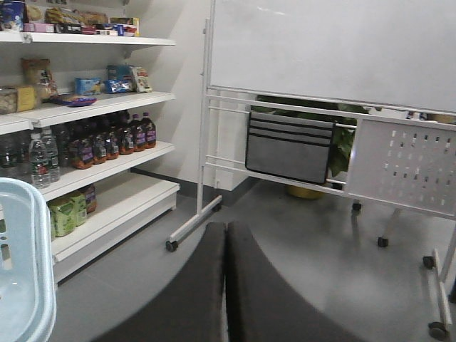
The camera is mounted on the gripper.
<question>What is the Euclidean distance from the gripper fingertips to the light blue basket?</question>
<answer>Close to 31.9 cm.</answer>
